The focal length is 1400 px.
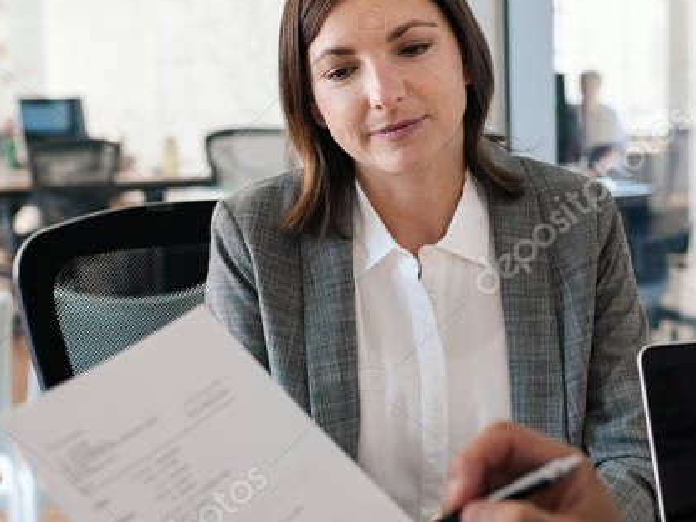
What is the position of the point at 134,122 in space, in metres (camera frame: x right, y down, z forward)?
(-0.50, -0.32, 3.36)

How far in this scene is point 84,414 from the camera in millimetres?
763

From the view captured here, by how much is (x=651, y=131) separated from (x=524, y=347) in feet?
5.16

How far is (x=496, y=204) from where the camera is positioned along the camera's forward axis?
2.01 metres

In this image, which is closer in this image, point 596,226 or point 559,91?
point 596,226

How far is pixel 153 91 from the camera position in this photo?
3.39 meters

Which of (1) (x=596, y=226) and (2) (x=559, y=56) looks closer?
(1) (x=596, y=226)

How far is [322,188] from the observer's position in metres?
1.93

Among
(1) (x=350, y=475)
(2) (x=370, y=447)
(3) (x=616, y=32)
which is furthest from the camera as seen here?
(3) (x=616, y=32)

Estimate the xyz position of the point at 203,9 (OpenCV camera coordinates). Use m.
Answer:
(-0.34, -0.60, 3.42)

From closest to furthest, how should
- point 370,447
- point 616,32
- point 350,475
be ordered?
point 350,475
point 370,447
point 616,32

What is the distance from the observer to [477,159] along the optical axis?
2048 mm

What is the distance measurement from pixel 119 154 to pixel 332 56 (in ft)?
4.90

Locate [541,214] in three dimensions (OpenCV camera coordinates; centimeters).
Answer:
(28, -7, 199)

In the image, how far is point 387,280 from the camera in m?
1.93

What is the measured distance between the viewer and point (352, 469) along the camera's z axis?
84cm

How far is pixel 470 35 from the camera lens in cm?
206

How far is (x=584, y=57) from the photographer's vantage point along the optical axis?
11.2 ft

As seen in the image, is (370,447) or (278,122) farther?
(278,122)

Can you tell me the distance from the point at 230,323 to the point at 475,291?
346mm

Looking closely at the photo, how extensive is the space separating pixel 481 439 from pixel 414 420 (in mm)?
905

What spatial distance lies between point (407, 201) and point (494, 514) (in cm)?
117

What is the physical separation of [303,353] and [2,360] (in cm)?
148
